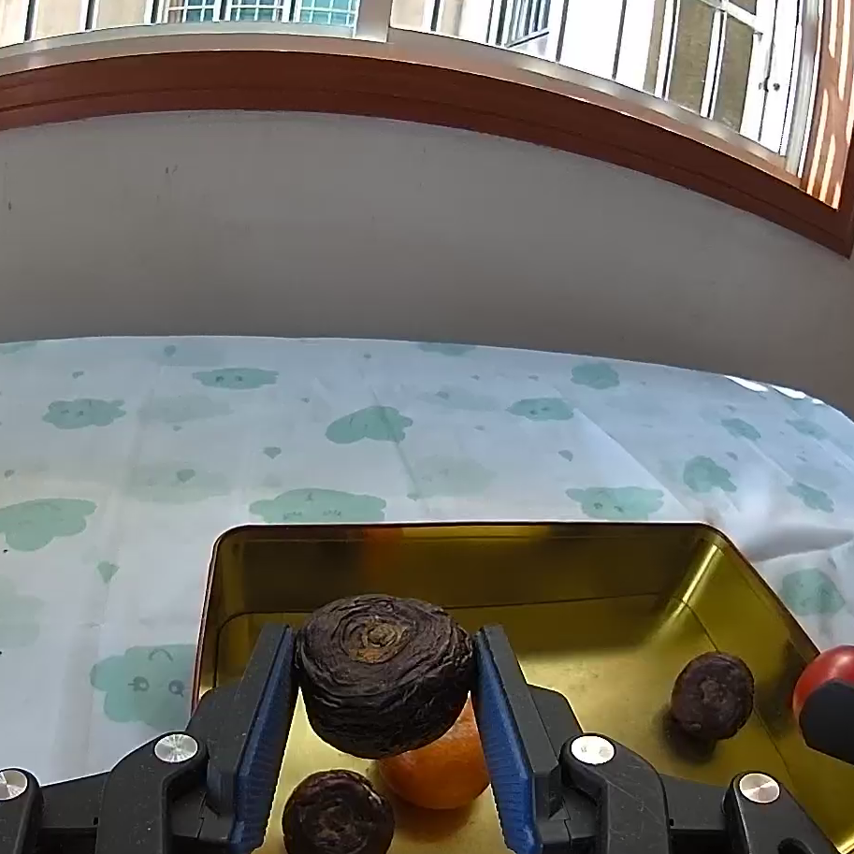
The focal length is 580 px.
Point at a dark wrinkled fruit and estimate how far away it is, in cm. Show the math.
Pixel: (384, 671)
Endpoints: (300, 686), (475, 664)
Span in pixels = sqrt((475 - 300)**2 + (686 - 664)**2) = 176 px
True span ~ 3.5 cm
Depth = focal length * true span / span in pixels = 580 * 3.5 / 176 = 11.5 cm
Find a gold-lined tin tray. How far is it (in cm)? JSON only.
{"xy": [745, 596], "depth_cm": 22.7}
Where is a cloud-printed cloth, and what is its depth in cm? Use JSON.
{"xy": [6, 511], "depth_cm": 27.1}
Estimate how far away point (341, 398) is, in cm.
42.7
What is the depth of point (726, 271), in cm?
64.9
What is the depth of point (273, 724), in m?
0.093
